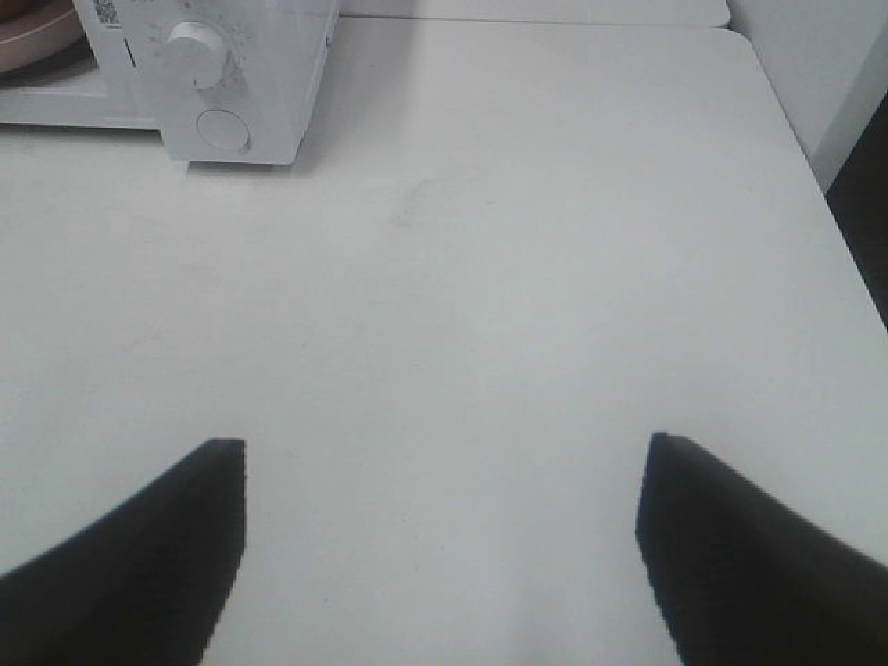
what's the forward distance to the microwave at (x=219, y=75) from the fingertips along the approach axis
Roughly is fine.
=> 36 centimeters
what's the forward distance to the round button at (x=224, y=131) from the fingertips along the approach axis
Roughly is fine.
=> 40 centimeters
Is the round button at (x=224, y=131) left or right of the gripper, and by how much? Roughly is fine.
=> 15 centimeters to the left
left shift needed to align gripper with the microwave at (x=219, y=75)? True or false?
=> true
